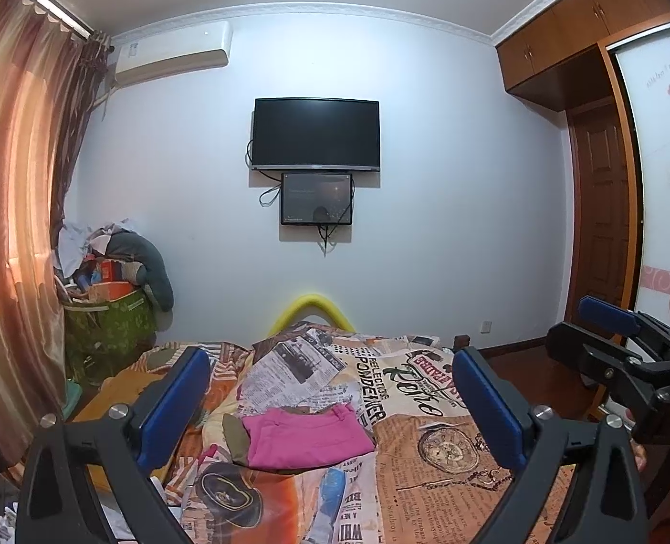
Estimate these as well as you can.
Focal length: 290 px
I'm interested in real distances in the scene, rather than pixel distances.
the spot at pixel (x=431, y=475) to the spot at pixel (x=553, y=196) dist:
8 feet
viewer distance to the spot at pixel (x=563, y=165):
6 feet
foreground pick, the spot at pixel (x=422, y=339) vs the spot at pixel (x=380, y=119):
the spot at pixel (x=422, y=339)
